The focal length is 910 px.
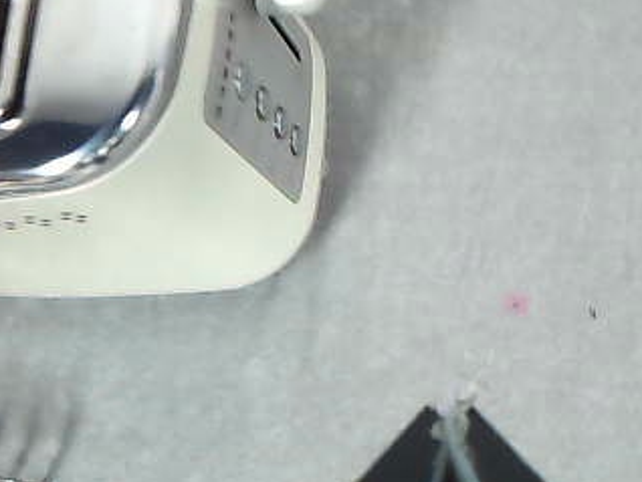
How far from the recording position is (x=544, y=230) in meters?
0.43

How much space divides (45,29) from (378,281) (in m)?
0.20

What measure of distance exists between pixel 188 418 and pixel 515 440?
0.16 metres

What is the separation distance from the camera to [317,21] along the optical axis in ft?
1.63

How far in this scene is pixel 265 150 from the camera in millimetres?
381

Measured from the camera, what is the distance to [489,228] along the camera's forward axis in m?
0.44

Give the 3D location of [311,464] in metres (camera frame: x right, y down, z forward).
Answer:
(-0.004, 0.107, 0.439)

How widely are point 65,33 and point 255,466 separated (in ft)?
0.74

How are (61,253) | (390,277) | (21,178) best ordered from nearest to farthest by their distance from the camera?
1. (21,178)
2. (61,253)
3. (390,277)

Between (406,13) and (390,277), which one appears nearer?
(390,277)

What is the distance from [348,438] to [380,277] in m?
0.08

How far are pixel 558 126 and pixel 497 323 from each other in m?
0.10

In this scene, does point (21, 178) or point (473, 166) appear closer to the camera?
point (21, 178)

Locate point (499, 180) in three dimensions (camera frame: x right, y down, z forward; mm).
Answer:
(89, -31, 448)

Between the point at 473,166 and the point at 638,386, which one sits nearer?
the point at 638,386

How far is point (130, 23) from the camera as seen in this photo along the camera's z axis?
0.31 m

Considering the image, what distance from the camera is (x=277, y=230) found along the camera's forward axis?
1.369ft

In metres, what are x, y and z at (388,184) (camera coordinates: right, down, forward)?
(0.034, -0.029, 0.464)

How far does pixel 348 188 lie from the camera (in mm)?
469

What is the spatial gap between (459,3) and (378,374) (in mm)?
200

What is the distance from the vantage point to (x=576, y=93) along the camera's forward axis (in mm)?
447

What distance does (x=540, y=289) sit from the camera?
0.43 meters

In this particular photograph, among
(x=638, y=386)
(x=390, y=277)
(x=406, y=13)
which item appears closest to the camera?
(x=638, y=386)
